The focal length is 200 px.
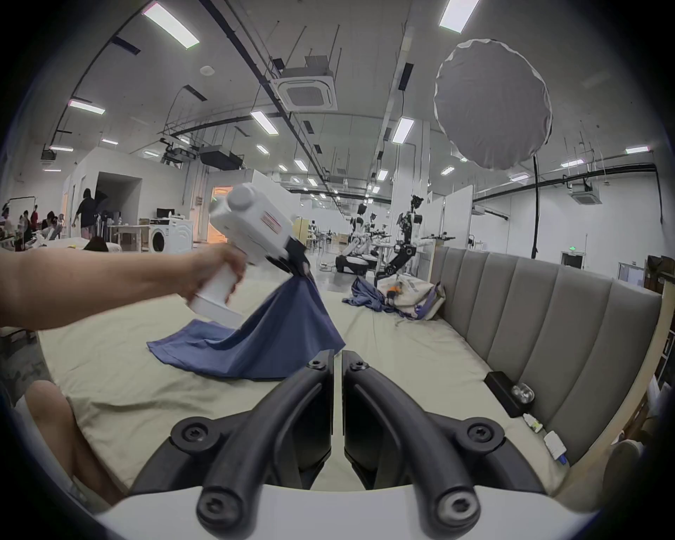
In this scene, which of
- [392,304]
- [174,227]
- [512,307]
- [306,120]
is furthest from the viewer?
[306,120]

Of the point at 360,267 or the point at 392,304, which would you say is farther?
the point at 360,267

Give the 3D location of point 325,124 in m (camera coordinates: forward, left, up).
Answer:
(6.128, 0.462, 5.399)

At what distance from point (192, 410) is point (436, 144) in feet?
27.08

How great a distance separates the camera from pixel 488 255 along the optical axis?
1.930ft

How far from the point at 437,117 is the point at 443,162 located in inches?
275.87

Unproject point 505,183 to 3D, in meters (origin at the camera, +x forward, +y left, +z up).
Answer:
(5.759, -6.834, 3.532)

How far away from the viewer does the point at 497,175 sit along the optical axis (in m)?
5.73

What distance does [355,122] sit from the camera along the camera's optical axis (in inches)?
228.83

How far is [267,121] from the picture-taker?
3767mm

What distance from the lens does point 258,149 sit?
6719 mm

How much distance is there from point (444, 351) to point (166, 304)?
1052mm

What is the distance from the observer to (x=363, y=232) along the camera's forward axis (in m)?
4.46

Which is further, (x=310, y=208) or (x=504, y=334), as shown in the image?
(x=310, y=208)

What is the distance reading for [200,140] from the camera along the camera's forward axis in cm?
547.0

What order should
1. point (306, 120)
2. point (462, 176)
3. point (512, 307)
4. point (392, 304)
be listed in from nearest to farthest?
1. point (512, 307)
2. point (392, 304)
3. point (306, 120)
4. point (462, 176)

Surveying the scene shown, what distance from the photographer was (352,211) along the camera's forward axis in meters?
8.05

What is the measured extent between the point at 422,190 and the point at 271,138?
18.926ft

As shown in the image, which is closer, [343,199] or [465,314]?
[465,314]

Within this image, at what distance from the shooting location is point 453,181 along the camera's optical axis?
22.676 feet

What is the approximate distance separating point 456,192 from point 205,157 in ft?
25.43

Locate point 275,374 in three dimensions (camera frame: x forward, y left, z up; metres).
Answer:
(0.385, 0.136, -0.227)

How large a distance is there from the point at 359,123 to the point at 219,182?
232.12 inches
